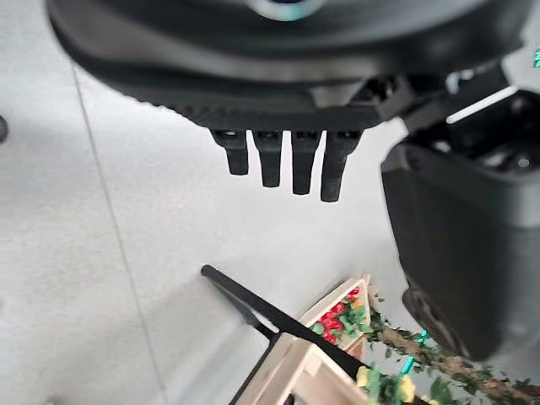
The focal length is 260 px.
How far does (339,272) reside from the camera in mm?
1257

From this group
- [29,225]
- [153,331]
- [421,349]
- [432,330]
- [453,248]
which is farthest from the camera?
[421,349]

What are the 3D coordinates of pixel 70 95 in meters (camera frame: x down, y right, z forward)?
(-0.195, -0.364, 0.434)

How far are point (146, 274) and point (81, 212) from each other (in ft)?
0.625

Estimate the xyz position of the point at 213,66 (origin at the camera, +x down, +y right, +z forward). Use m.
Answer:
(-0.030, -0.015, 0.054)

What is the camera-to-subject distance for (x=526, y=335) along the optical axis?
67 millimetres

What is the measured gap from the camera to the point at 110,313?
54.3cm

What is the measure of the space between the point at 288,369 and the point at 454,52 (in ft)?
1.391

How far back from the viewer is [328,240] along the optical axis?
112.8 centimetres

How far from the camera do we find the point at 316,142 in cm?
10.7

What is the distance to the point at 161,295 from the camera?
2.036ft

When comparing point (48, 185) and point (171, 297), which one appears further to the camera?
point (171, 297)

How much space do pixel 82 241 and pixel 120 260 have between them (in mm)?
80

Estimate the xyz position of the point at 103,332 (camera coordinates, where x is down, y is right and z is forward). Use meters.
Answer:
(0.260, -0.383, 0.540)

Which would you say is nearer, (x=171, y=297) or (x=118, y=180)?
(x=118, y=180)

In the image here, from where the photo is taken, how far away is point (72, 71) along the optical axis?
0.430 m

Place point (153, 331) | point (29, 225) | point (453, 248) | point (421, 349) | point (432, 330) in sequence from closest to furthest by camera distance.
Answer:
point (453, 248), point (432, 330), point (29, 225), point (153, 331), point (421, 349)

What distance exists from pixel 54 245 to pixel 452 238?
1.975 ft

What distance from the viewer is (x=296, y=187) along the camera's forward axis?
15.1 cm

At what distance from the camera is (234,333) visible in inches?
32.30

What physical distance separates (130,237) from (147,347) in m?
0.282

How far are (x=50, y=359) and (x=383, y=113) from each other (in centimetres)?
69.9

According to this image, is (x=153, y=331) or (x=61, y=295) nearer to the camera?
(x=61, y=295)
